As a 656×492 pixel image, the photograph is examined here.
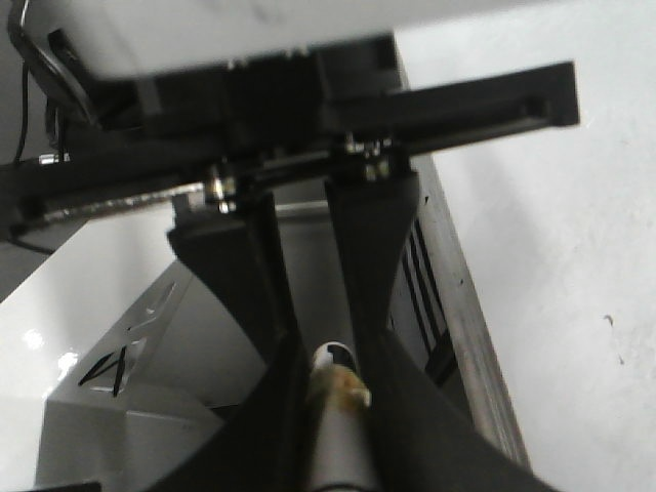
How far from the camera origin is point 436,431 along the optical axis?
7.3 centimetres

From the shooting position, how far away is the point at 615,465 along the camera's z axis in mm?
194

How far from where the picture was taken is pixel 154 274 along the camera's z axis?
435 mm

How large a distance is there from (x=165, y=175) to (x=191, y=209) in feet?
0.060

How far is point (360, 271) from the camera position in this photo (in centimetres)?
14.7

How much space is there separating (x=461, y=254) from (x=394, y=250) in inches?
5.58

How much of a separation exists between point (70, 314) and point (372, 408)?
0.420 meters

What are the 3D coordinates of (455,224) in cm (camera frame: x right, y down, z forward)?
(7.0, -0.6, 28.4)

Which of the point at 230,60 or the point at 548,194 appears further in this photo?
the point at 548,194

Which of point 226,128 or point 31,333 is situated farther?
point 31,333

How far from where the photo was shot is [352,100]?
12.6cm

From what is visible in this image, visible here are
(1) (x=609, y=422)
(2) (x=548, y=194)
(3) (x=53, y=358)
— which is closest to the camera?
(1) (x=609, y=422)

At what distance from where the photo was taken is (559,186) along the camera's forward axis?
0.244m

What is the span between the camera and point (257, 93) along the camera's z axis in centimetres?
11.7

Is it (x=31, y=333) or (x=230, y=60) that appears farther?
(x=31, y=333)

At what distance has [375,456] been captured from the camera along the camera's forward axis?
8.3cm

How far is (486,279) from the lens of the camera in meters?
0.259

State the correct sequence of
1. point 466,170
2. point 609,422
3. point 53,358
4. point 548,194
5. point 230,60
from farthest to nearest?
point 53,358, point 466,170, point 548,194, point 609,422, point 230,60

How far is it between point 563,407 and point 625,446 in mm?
27

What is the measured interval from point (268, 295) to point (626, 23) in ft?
0.721

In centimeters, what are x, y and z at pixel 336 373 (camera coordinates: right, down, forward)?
(0.1, 2.9, 10.5)

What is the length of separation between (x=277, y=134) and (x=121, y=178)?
0.117ft

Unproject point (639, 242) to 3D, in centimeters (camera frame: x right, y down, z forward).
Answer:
(12.8, 0.3, 21.1)
